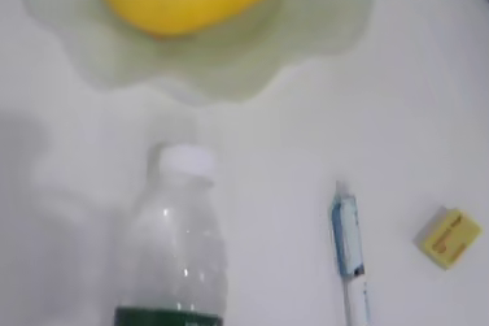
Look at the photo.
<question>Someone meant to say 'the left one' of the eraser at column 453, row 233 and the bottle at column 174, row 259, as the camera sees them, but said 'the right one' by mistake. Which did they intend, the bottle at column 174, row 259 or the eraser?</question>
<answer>the bottle</answer>
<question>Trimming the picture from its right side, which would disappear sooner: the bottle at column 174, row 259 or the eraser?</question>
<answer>the eraser</answer>
